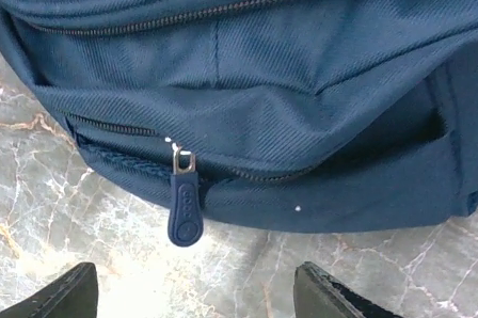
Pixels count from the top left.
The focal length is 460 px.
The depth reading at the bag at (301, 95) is 5 inches.
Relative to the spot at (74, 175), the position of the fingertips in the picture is lower.
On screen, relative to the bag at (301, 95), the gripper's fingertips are lower.
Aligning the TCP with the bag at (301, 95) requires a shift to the right.
